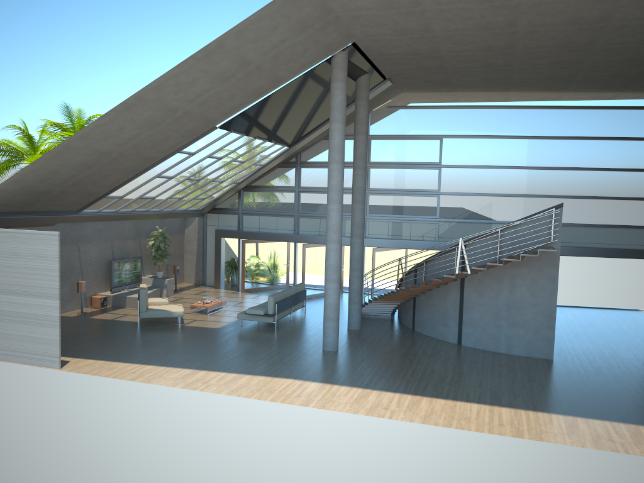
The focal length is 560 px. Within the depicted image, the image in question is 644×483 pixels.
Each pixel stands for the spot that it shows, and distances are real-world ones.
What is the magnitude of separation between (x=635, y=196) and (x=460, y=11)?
1066cm

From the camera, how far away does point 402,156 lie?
1866cm

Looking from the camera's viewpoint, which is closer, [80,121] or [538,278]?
[538,278]

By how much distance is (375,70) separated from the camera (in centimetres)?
1493

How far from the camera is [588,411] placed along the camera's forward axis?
9754mm

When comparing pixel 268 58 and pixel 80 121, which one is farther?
pixel 80 121

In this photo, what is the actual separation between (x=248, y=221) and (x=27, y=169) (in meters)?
10.2

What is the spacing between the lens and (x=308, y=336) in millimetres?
14492

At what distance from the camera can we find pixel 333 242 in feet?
42.5

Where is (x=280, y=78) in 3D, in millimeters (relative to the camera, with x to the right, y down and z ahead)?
(-931, -3690, 12610)

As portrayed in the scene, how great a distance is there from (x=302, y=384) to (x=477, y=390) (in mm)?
3354

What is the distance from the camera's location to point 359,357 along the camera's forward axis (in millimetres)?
12670

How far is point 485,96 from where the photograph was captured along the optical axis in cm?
1857

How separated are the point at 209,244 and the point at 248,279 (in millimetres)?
2406

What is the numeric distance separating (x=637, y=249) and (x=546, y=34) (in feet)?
29.4

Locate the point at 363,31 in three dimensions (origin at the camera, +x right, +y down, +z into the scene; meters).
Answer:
(0.87, -4.44, 11.81)

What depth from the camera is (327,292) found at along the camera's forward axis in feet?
42.9

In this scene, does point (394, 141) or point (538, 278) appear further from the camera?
point (394, 141)

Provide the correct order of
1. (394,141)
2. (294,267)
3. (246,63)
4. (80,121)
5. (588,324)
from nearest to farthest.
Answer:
(246,63)
(588,324)
(394,141)
(294,267)
(80,121)

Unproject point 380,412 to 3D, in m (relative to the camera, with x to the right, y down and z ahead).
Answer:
(0.98, 2.89, 9.41)

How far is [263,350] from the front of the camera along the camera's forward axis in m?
13.0

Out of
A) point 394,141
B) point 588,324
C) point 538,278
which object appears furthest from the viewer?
point 394,141

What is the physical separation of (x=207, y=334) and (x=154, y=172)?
14.7ft
